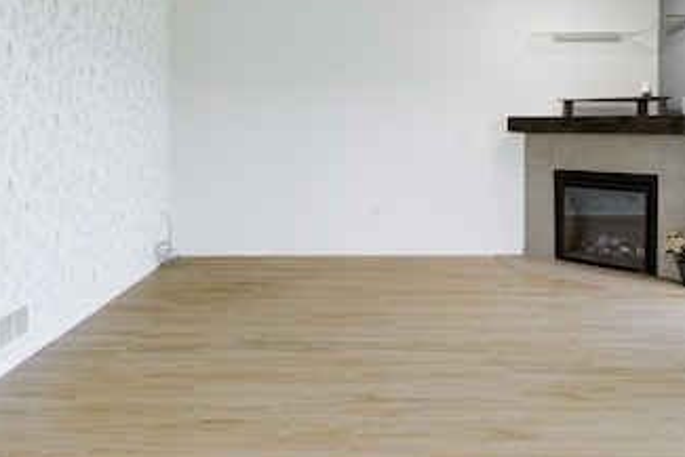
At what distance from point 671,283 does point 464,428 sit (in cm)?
301

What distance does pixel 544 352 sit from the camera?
3371mm

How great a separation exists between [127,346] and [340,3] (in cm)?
344

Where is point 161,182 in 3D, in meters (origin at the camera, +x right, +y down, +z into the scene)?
(-1.46, -0.39, 5.70)

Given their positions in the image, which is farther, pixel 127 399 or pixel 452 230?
pixel 452 230

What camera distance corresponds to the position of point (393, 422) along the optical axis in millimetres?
2596

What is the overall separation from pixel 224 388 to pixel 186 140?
333 cm

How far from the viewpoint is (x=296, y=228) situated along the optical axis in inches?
234

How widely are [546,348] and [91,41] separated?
3.04m

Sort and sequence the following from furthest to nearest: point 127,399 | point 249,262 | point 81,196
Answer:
point 249,262 > point 81,196 > point 127,399

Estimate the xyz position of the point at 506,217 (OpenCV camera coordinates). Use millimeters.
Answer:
(1389, -101, 5876)

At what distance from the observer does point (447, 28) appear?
5706mm

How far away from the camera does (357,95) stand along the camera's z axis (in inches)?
229

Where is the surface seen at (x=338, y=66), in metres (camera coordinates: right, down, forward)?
(-0.03, -1.37, 5.78)

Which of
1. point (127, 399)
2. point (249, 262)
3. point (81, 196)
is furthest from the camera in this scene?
point (249, 262)

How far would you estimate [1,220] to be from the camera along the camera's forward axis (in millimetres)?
3047

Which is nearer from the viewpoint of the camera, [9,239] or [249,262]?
[9,239]

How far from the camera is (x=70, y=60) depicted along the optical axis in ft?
12.3

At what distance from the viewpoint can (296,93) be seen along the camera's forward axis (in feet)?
19.1

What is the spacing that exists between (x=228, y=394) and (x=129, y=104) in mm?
2669

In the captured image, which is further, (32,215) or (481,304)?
(481,304)

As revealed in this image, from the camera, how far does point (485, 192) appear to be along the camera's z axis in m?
5.86

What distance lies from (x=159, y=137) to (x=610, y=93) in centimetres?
373
